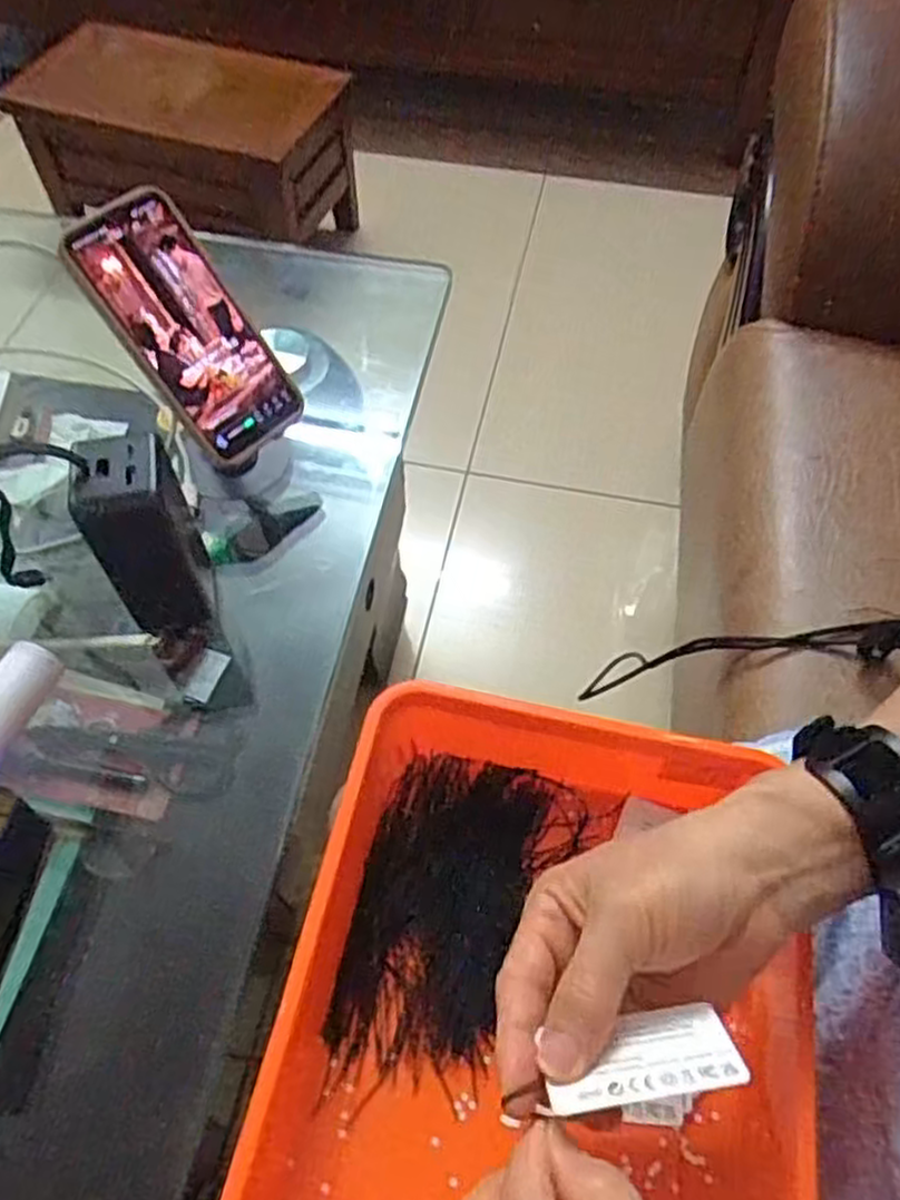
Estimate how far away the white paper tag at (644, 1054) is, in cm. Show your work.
Edge pixels: (538, 1108), (747, 1067)
Actual span across the view ≈ 7.2 cm
Span in the image = √((747 − 538)² + (1108 − 1067)²) = 213 px
Focal length ≈ 820 px
Distance from the camera = focal length × actual span / span in the image = 820 × 7.2 / 213 = 27.7 cm
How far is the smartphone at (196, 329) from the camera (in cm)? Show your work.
Edge pixels: (100, 207), (262, 447)
Actual span across the view ≈ 18.7 cm
Span in the image = √((262 − 100)² + (447 − 207)²) = 290 px
Distance from the camera = focal length × actual span / span in the image = 820 × 18.7 / 290 = 52.9 cm
